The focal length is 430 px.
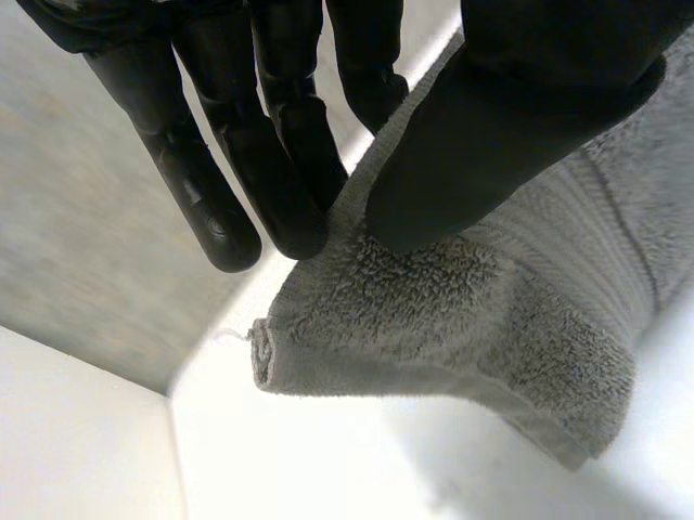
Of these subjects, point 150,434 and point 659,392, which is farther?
point 150,434

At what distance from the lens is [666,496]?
0.799 feet

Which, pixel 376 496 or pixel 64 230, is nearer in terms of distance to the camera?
pixel 376 496

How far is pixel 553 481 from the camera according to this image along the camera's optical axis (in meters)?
0.29

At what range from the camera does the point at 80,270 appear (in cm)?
67.4

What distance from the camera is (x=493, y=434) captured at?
331 millimetres

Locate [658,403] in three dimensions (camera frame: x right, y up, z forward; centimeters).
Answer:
(19.9, -9.0, 26.9)

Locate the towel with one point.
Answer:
(455,314)

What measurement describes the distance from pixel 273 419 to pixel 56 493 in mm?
241

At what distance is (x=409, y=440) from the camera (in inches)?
14.95

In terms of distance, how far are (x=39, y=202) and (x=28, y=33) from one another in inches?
8.98

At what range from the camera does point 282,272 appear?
0.74m

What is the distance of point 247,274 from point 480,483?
583mm

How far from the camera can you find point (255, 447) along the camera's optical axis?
1.724 feet

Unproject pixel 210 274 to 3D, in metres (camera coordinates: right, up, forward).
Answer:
(-0.248, -0.020, 0.771)

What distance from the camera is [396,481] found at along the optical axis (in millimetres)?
368

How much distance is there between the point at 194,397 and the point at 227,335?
0.11 m

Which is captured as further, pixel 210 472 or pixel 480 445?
pixel 210 472
